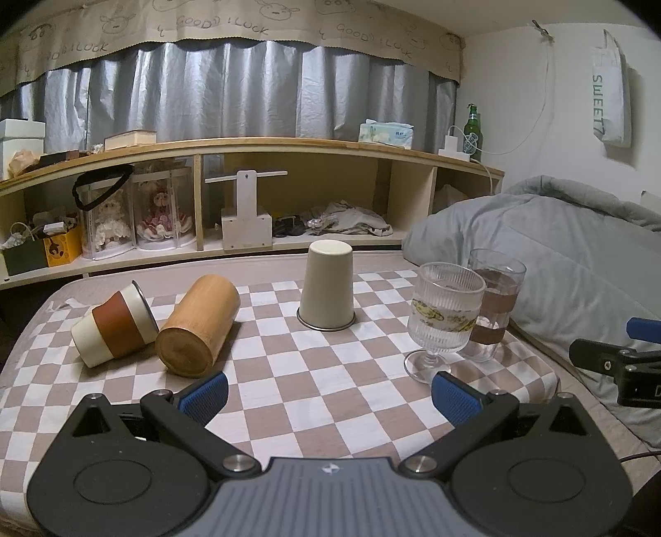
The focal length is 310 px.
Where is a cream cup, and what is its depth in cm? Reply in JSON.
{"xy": [326, 286], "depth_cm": 38.5}
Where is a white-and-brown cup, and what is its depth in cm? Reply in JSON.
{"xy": [115, 326], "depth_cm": 28.3}
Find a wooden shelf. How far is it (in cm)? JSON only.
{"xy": [199, 206], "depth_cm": 67.5}
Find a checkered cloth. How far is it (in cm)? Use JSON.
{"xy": [313, 371], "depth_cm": 33.2}
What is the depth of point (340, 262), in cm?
37.4
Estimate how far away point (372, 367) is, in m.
0.346
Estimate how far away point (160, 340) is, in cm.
28.0
